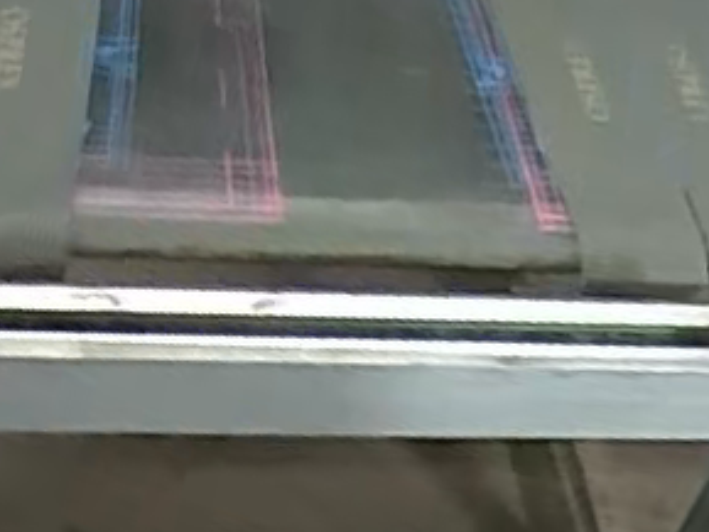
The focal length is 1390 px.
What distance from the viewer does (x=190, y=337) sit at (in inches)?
28.38

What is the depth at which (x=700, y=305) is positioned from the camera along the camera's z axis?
31.14 inches

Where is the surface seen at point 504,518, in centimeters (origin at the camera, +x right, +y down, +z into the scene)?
(16.3, 27.6, 154.5)

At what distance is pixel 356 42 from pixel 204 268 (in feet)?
0.799

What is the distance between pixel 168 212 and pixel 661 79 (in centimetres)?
37.7

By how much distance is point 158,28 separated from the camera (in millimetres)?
986

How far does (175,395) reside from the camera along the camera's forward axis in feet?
2.411

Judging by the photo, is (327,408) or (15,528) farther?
(15,528)

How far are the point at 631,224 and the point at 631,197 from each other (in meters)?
0.019

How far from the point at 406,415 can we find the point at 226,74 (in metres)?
0.303

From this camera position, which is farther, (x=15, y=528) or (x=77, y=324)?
(x=15, y=528)

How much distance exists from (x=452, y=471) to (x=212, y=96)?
28.58 inches

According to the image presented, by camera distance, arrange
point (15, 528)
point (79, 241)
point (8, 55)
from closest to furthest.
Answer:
point (79, 241) < point (8, 55) < point (15, 528)

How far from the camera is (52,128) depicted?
2.818 feet

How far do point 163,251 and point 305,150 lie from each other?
0.129 meters

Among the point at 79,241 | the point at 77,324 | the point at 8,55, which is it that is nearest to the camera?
the point at 77,324

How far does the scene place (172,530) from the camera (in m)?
1.445

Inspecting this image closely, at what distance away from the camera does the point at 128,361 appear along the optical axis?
2.348 feet

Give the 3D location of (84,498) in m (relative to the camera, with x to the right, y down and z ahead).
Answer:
(-0.280, 0.241, 1.443)

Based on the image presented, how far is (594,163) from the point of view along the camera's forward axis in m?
0.949

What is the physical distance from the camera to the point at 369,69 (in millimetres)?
955

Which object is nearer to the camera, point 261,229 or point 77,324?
point 77,324

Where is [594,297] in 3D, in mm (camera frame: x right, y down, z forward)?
(137, 18, 798)
